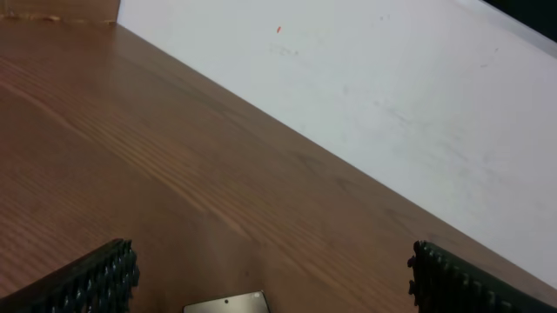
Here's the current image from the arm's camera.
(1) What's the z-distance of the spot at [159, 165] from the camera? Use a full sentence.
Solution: The spot at [159, 165] lies at roughly 13.7 inches from the camera.
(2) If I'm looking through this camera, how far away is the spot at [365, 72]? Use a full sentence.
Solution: The estimated depth of the spot at [365, 72] from the camera is 21.2 inches.
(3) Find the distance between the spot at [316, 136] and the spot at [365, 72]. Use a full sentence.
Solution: Going straight from the spot at [316, 136] to the spot at [365, 72] covers 6.4 inches.
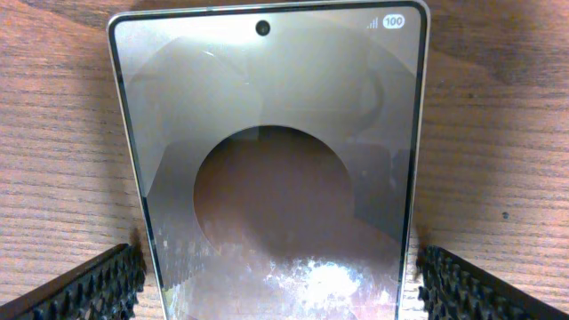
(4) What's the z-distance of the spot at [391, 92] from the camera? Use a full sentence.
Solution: The spot at [391, 92] lies at roughly 3.2 inches from the camera.
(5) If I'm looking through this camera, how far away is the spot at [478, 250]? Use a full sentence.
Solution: The estimated depth of the spot at [478, 250] from the camera is 3.7 inches.
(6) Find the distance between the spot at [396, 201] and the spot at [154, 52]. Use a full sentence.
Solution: Going straight from the spot at [396, 201] to the spot at [154, 52] covers 3.2 inches.
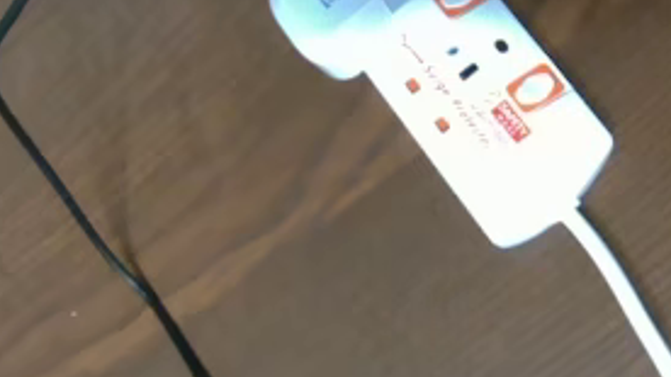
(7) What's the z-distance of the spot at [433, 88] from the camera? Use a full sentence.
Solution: The spot at [433, 88] lies at roughly 13.7 inches from the camera.
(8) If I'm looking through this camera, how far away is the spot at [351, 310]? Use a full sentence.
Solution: The estimated depth of the spot at [351, 310] from the camera is 14.5 inches.
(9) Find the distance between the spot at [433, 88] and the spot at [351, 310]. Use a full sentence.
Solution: Going straight from the spot at [433, 88] to the spot at [351, 310] covers 4.2 inches.
